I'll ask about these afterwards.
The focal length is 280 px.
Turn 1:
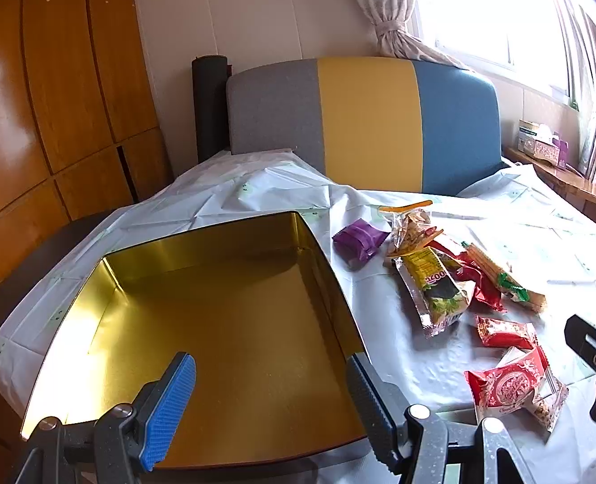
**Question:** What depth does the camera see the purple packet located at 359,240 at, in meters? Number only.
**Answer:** 0.330

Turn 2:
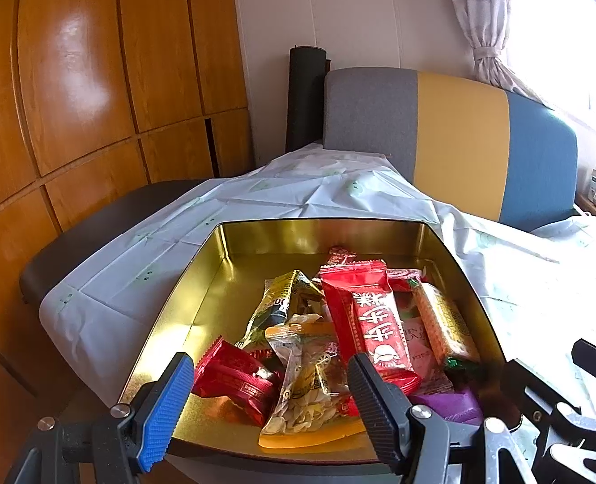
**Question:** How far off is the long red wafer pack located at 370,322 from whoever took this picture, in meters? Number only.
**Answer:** 0.185

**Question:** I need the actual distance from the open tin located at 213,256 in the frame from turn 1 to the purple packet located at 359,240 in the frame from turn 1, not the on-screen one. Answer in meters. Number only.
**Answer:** 0.185

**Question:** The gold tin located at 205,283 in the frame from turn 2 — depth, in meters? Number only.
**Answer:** 0.299

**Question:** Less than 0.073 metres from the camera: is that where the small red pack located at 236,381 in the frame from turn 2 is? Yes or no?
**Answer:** no

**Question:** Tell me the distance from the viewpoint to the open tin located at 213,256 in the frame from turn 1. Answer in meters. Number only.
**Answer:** 0.346

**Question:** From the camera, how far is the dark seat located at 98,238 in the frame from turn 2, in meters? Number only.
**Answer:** 0.478

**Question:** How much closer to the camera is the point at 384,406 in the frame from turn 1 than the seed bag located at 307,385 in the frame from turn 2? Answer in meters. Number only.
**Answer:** 0.095

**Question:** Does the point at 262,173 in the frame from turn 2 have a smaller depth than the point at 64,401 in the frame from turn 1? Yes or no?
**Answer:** no

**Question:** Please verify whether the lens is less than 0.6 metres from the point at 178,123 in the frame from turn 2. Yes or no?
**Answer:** no

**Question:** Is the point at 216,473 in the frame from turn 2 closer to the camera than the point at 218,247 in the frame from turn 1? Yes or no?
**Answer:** yes

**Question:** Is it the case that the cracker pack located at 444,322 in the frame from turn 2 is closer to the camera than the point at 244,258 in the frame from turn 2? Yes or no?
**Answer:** yes

